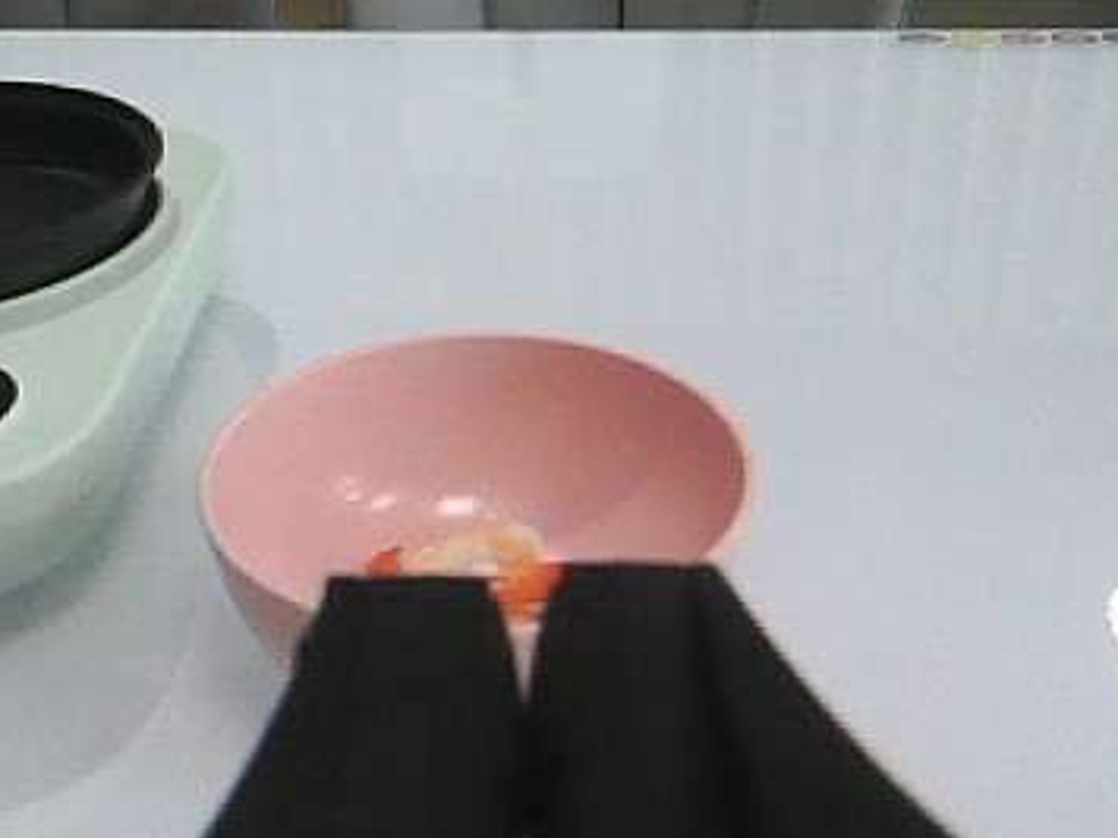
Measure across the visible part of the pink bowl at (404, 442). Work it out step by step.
Actual size ≈ 13.1 cm
Edge pixels: (210, 531), (719, 412)
Apparent size = sqrt((719 - 210)^2 + (531 - 412)^2) = 523 px
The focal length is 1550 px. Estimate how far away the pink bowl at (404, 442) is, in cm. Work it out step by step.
Distance from the camera = focal length * actual size / apparent size = 1550 * 13.1 / 523 = 38.8 cm
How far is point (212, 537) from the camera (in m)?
0.339
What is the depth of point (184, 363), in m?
0.539
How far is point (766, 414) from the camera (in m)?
0.506
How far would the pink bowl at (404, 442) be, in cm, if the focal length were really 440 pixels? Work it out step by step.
Distance from the camera = focal length * actual size / apparent size = 440 * 13.1 / 523 = 11.0 cm
